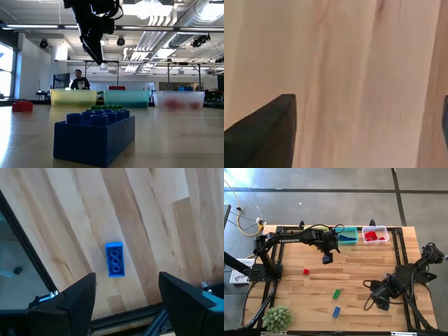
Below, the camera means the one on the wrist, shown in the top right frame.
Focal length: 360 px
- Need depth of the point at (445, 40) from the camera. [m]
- roughly 0.248 m
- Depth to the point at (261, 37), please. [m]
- roughly 0.250 m
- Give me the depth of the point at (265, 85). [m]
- roughly 0.252 m
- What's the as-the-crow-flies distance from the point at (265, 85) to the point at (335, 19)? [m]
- roughly 0.066 m
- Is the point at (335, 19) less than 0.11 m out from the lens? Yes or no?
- no
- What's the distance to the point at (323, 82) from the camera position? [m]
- roughly 0.251 m
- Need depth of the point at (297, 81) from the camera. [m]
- roughly 0.251 m
